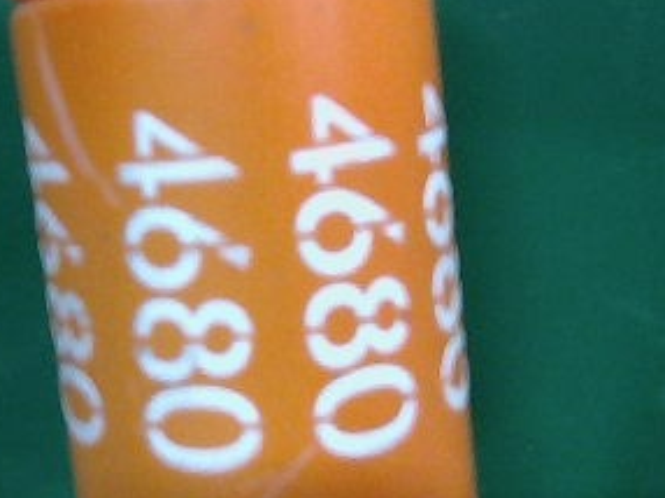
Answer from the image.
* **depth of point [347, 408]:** 10.9 cm
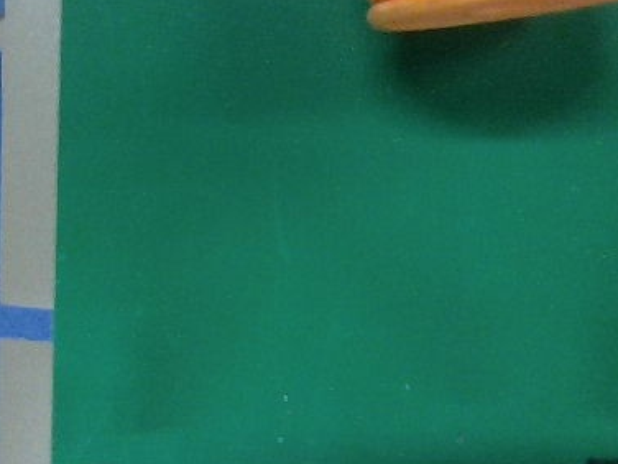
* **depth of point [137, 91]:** 14.3 cm
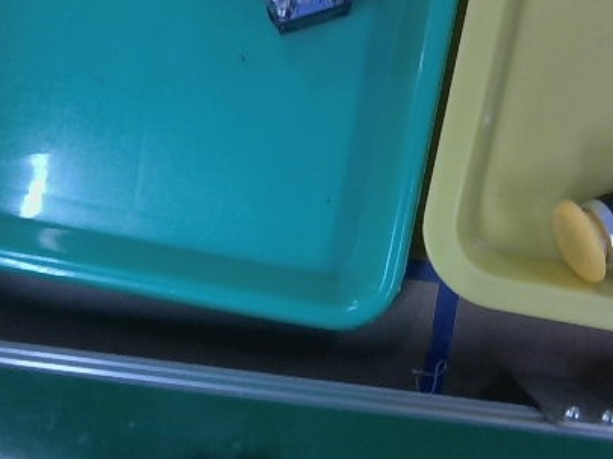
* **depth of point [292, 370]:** 33.4 cm
